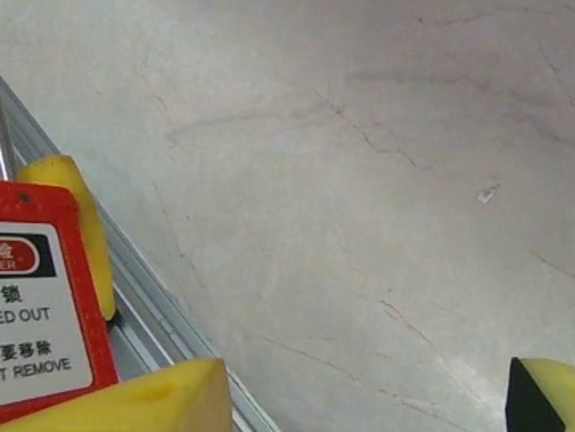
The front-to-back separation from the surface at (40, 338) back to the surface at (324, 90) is 8.4 in.
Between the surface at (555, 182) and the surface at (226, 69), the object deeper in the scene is the surface at (226, 69).
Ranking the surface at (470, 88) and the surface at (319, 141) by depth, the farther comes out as the surface at (319, 141).
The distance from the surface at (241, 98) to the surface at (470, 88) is 5.4 in.
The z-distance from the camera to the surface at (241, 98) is 14.0 in.
